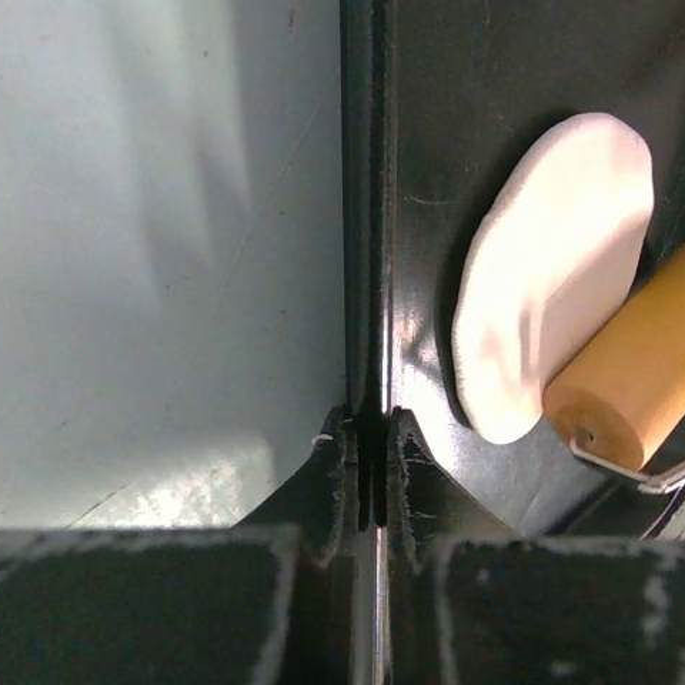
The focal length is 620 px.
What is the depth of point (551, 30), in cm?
15.4
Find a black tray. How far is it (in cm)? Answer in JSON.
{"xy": [470, 72], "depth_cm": 13.9}
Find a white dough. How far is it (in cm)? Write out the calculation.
Location: (554, 256)
Edges: (462, 406), (634, 131)
Apparent size = √((634 - 462)² + (406 - 131)²) = 324 px
Actual size ≈ 10.1 cm
Distance = focal length × actual size / apparent size = 620 × 10.1 / 324 = 19.3 cm
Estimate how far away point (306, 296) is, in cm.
13.2
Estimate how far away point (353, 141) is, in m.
0.120
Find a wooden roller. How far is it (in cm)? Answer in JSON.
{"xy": [621, 396], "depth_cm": 19.3}
